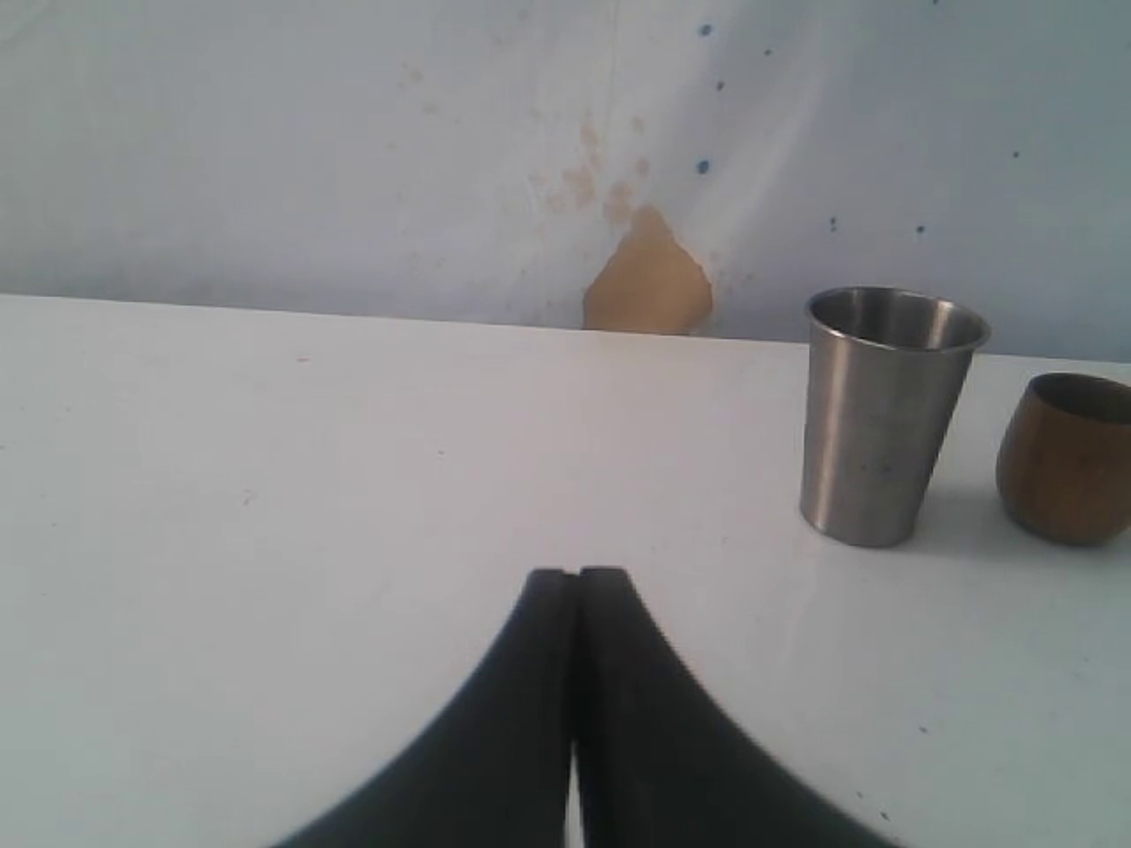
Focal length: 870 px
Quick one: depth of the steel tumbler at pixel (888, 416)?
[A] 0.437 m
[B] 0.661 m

A

